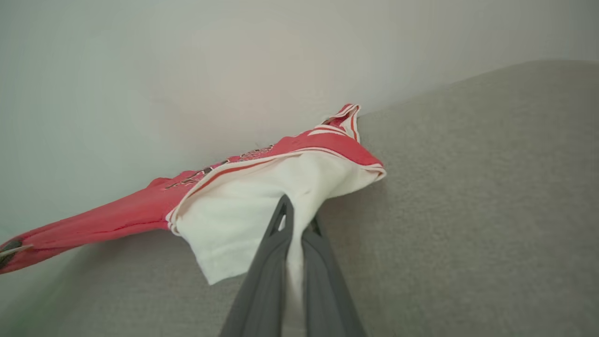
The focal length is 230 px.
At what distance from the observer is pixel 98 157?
60.6 centimetres

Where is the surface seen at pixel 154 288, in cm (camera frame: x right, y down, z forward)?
(-13.0, 11.0, 20.5)

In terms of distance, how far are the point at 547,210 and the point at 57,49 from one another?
0.73 meters

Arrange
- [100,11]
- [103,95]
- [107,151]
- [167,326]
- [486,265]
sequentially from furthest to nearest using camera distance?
1. [107,151]
2. [103,95]
3. [100,11]
4. [167,326]
5. [486,265]

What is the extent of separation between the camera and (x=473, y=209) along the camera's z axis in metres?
0.16

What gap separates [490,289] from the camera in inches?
4.81

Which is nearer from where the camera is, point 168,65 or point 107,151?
point 168,65

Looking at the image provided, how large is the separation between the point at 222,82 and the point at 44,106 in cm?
43.8

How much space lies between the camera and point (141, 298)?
20.1 centimetres

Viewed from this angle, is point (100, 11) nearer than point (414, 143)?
No

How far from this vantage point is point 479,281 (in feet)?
0.41

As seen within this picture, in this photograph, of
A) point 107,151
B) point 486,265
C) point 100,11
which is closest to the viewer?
point 486,265

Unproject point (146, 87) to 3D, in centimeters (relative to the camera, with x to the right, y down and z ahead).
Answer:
(-31.1, -16.3, 46.5)

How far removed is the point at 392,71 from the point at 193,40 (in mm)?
366

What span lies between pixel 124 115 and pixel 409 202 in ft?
1.97

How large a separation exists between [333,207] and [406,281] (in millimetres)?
77

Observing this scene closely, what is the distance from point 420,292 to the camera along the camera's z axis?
133 millimetres

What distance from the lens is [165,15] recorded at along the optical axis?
379 mm

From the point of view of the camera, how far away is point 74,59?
1.406 feet

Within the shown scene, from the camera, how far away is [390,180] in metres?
0.20

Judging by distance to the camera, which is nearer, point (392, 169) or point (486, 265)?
point (486, 265)

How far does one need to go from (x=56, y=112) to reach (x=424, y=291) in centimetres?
76.7

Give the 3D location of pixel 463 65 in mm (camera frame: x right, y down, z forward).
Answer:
(308, -188, 419)
